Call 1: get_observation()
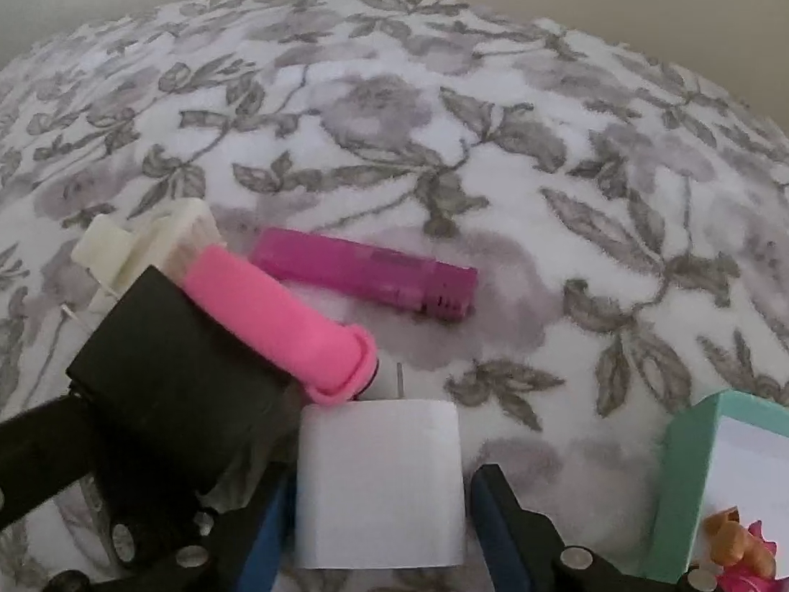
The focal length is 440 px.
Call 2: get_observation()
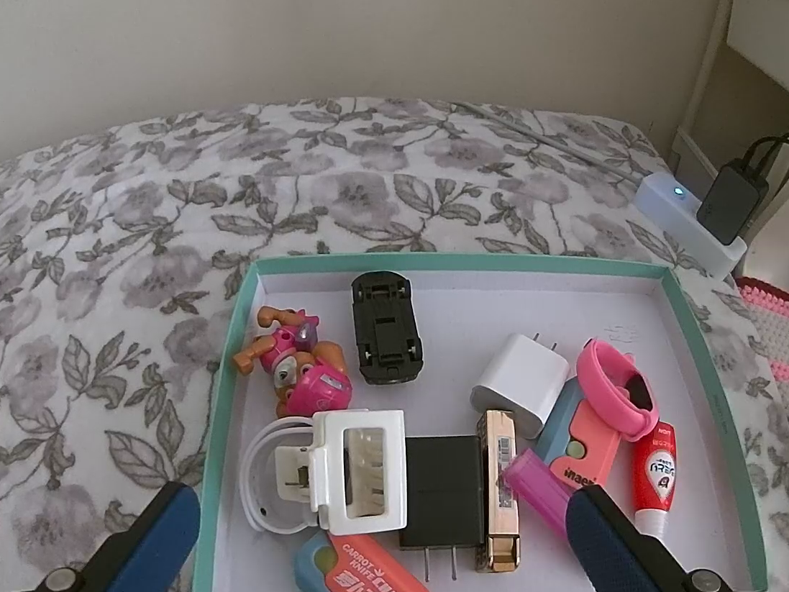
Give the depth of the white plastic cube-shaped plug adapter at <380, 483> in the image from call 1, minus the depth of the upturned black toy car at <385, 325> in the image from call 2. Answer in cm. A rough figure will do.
-14 cm

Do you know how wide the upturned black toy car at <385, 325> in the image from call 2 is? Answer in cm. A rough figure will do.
3 cm

